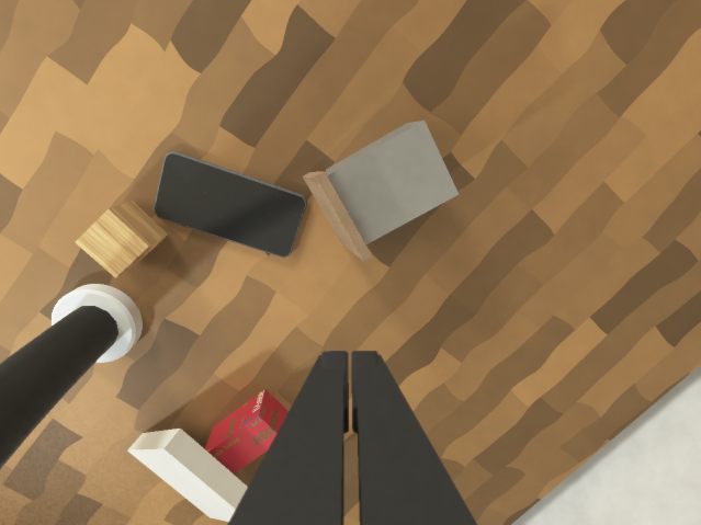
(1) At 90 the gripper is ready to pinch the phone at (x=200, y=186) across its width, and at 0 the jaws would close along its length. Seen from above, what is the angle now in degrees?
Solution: 20°
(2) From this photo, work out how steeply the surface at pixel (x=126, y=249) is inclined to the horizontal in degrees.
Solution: 0°
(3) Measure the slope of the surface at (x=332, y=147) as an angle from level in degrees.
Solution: 0°
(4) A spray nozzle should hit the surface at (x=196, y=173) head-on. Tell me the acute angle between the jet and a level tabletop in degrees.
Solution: 90°
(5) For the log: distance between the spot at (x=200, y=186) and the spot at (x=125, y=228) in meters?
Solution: 0.081 m
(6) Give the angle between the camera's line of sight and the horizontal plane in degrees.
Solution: 72°
